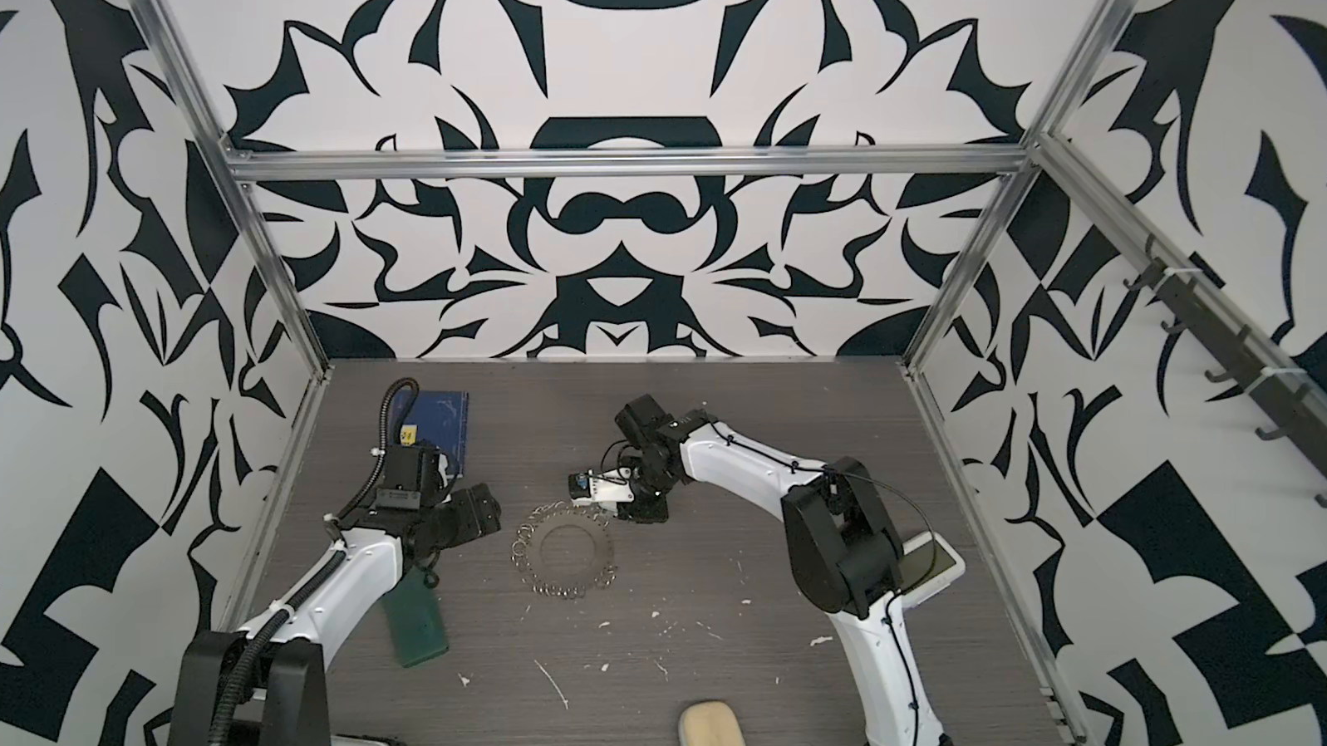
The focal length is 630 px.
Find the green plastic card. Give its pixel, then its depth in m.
(414, 609), 0.901 m
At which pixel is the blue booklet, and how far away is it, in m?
(439, 414), 1.127 m
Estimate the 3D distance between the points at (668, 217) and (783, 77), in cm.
25.9
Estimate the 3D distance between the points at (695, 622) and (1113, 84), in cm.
90.1
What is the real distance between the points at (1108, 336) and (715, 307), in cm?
57.9
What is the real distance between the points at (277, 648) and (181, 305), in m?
0.64
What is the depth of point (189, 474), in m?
0.88
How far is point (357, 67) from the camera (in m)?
0.86
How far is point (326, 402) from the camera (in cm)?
120.1
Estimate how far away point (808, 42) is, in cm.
83.8
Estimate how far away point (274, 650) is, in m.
0.44
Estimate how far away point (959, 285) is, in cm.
111.0
